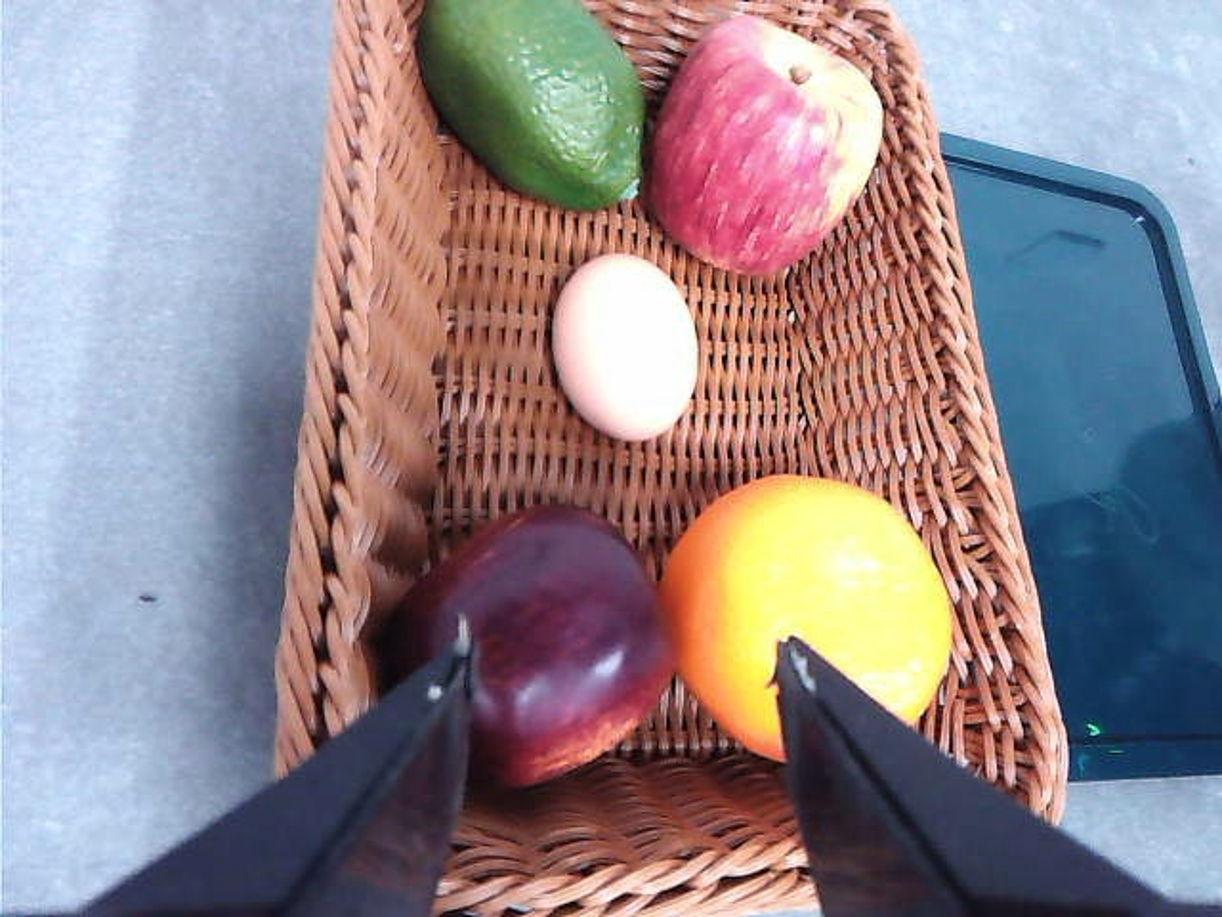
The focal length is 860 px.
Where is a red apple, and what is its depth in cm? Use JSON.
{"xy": [770, 123], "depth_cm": 25.5}
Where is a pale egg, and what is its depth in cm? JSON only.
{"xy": [625, 352], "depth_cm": 24.9}
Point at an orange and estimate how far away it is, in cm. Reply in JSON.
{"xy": [808, 558], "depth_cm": 21.9}
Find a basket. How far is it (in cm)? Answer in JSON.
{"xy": [842, 367], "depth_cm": 30.1}
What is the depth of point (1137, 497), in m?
0.363
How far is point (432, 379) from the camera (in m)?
0.258
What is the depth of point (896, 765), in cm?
9.0
